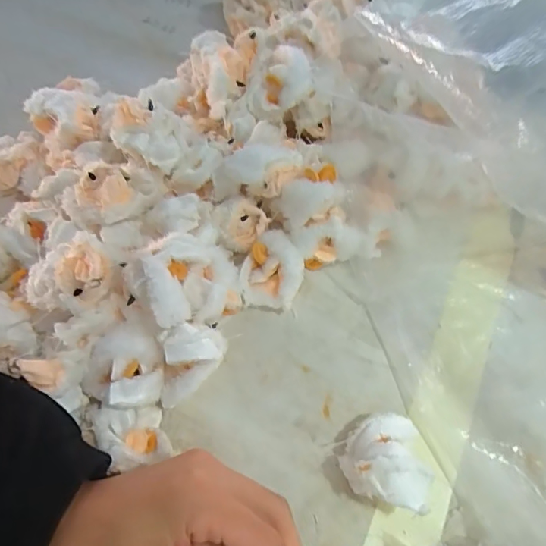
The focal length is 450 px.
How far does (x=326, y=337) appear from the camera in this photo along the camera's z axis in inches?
13.99

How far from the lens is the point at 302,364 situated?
1.124 ft

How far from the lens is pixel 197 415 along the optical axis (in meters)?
0.313

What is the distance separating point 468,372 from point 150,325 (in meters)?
0.239

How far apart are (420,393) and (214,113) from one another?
0.278 m

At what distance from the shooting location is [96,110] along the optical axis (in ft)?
1.179

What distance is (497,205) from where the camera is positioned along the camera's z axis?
42.9 cm

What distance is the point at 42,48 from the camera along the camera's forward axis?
1.703 ft

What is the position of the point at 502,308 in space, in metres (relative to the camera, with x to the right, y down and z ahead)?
(0.196, 0.030, 0.386)

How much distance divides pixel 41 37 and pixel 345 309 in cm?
47.0

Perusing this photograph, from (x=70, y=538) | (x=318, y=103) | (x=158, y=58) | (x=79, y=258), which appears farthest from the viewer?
(x=158, y=58)

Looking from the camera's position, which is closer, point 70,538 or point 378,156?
point 70,538

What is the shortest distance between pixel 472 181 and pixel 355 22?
0.162 metres

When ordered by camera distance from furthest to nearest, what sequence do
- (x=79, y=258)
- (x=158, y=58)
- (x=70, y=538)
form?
(x=158, y=58) → (x=79, y=258) → (x=70, y=538)

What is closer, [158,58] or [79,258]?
[79,258]

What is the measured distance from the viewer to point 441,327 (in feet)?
1.210

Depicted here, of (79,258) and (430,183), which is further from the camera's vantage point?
(430,183)

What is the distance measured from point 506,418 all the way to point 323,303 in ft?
0.514

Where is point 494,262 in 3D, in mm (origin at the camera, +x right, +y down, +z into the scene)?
(200, -10, 408)

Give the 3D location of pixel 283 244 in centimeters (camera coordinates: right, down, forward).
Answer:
(0.8, -2.2, 35.5)

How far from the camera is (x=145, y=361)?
291 millimetres

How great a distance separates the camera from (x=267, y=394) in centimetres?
32.8

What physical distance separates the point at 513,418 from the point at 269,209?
0.246 meters
